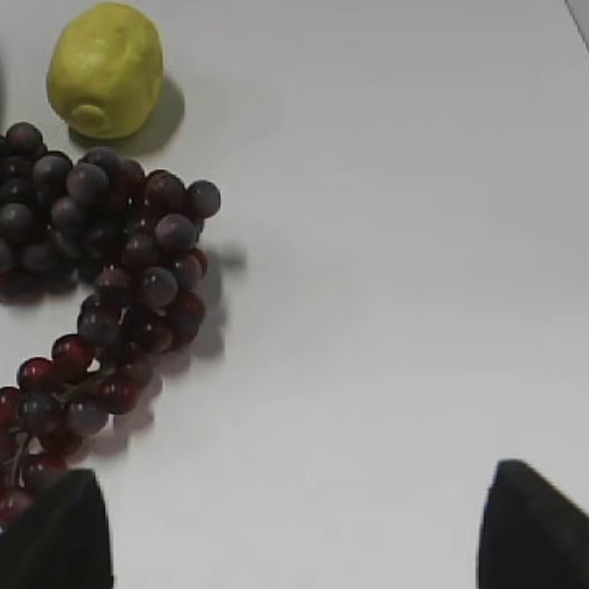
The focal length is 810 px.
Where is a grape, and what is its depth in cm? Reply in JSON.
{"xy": [88, 181], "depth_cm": 42.2}
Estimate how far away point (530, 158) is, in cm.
53.8
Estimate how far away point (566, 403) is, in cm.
41.9
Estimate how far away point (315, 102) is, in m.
0.575
